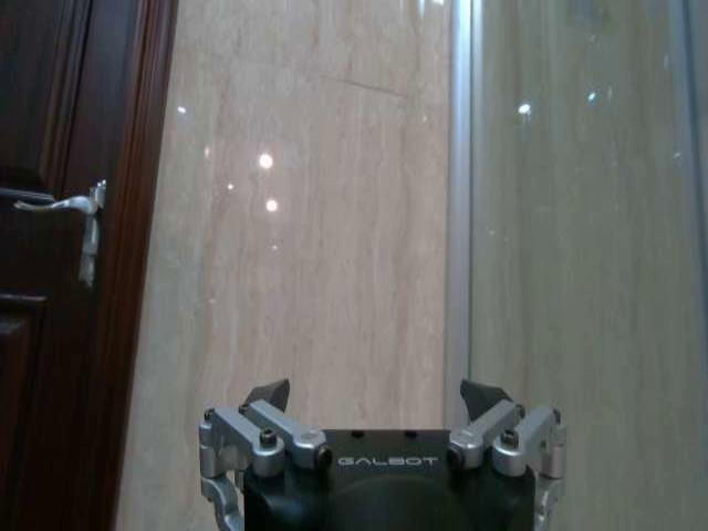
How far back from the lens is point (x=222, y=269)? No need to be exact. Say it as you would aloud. fifty-eight centimetres
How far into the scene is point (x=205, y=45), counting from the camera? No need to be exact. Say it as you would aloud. sixty-one centimetres
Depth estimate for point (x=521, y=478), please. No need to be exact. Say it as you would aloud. twelve centimetres
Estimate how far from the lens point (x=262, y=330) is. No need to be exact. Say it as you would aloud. fifty-eight centimetres
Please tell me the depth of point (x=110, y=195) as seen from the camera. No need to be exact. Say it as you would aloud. fifty-five centimetres
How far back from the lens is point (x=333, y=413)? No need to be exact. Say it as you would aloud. fifty-nine centimetres
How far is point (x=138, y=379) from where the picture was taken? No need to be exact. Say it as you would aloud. fifty-three centimetres
